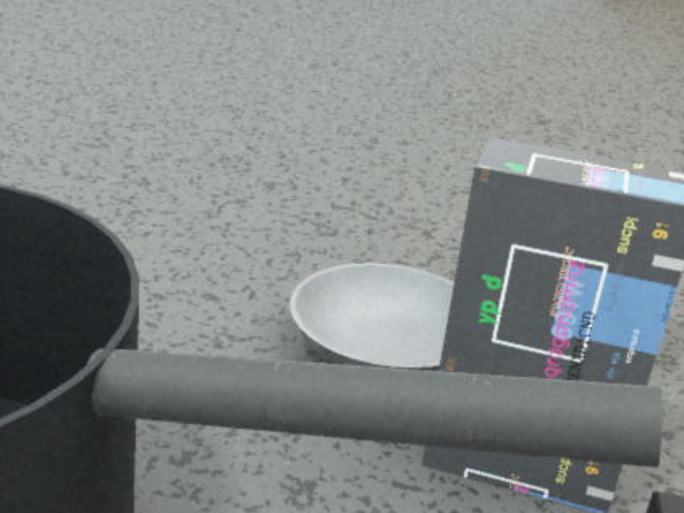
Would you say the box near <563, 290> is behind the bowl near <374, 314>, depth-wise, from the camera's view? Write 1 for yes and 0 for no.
0
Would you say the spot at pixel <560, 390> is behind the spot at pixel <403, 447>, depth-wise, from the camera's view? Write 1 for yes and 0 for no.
0
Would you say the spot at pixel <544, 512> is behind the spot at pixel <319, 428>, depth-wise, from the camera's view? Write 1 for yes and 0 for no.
1
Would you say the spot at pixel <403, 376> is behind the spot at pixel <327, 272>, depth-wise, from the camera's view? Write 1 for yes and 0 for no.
0
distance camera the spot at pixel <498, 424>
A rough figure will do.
0.26 m
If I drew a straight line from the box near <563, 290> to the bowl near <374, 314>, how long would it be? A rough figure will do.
0.18 m
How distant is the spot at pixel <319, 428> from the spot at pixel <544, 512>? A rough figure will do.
0.19 m
